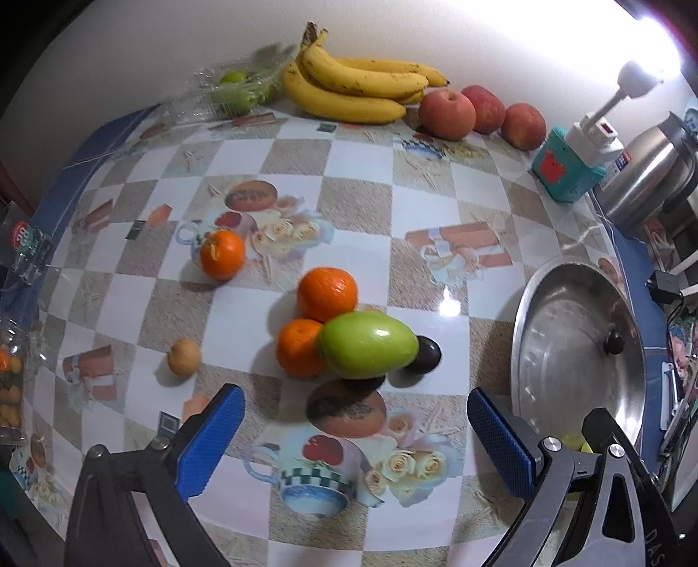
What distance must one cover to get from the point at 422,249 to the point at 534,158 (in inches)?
10.45

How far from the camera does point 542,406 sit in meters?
0.16

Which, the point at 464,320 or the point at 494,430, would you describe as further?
the point at 464,320

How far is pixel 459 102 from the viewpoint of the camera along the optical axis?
25.0cm

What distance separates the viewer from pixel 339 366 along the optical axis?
0.414 ft

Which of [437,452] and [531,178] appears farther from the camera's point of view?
[531,178]

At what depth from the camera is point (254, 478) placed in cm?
13.4

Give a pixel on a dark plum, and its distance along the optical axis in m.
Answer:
(426,354), 0.162 m

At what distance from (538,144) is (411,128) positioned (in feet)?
0.68

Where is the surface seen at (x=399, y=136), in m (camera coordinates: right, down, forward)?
(0.060, -0.180, 0.286)

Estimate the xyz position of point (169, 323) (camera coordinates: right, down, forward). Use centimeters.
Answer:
(-14.4, 2.9, 17.8)

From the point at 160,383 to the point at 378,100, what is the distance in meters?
0.36

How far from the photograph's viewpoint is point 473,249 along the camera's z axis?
0.22 metres

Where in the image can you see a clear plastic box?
[238, 89]

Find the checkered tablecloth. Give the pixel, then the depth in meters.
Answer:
[367,183], 0.244 meters

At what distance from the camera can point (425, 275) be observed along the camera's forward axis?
8.15 inches

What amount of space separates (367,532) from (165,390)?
178mm

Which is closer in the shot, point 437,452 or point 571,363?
point 437,452

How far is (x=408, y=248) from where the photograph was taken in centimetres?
21.6

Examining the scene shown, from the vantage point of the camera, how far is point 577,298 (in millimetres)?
206
